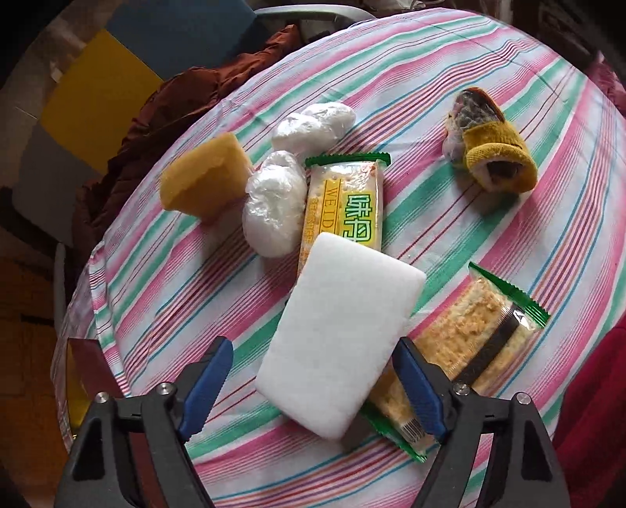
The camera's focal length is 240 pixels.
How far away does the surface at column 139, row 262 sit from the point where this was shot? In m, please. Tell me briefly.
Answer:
Approximately 0.228 metres.
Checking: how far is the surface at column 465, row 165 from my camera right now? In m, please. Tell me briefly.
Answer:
0.122 metres from the camera.
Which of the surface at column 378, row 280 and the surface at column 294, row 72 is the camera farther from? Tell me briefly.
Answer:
The surface at column 294, row 72.
